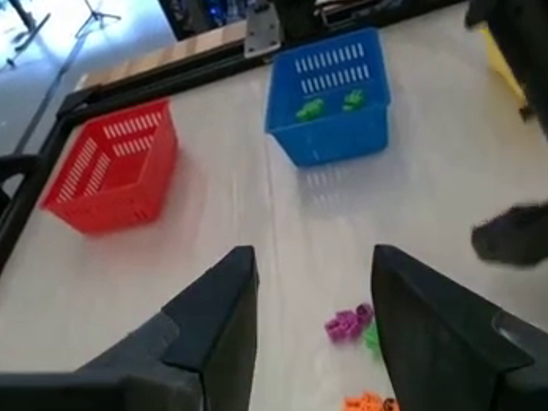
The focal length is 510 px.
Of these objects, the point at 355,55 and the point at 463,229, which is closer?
the point at 463,229

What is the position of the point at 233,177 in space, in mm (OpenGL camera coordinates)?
(-42, 30, -533)

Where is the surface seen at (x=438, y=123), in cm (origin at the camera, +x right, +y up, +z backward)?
(15.7, 7.9, -48.8)

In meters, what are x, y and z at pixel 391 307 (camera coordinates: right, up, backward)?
(0.021, -0.018, -0.093)

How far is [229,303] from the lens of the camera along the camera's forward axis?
8.0 cm

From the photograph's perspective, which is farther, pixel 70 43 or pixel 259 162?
pixel 70 43

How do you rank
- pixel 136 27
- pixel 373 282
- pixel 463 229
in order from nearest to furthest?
1. pixel 373 282
2. pixel 463 229
3. pixel 136 27

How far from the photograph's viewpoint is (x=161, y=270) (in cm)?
46.7

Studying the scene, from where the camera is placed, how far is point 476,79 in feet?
1.698

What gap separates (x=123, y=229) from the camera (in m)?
0.530

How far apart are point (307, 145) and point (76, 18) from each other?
181.25 inches

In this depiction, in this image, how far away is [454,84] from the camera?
0.523 meters

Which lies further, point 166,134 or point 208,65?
point 208,65

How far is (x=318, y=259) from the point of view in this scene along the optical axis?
0.415 m

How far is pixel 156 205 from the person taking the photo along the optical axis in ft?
1.705

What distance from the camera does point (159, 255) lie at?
48.1cm

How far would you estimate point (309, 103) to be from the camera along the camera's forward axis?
574 mm

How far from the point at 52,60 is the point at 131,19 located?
673 mm

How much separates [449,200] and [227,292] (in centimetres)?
36.1

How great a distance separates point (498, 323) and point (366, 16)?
0.653m

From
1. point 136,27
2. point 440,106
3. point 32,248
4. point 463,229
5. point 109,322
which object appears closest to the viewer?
point 463,229

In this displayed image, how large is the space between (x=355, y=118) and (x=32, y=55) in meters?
4.314

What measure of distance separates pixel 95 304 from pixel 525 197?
37.1 cm
